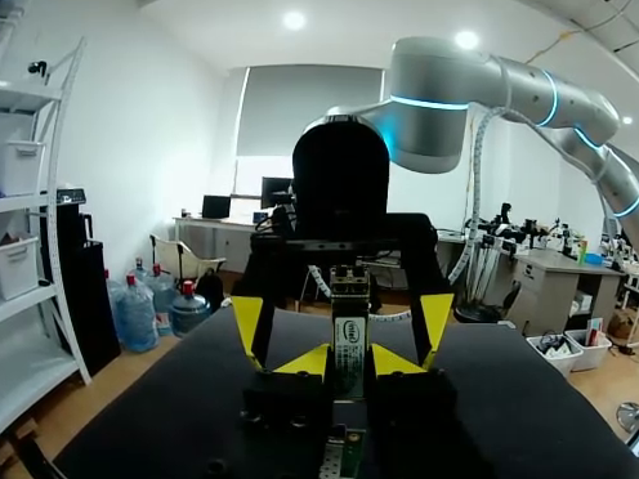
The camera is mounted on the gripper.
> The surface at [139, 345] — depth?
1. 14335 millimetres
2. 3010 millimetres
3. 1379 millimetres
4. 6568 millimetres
3
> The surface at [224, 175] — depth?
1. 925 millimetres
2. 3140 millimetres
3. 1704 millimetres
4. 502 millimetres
2
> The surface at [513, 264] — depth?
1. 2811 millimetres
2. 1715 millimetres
2
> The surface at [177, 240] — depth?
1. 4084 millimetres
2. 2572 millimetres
2
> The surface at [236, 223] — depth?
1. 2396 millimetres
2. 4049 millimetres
1
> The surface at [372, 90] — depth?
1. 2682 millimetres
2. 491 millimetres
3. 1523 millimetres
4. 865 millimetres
1
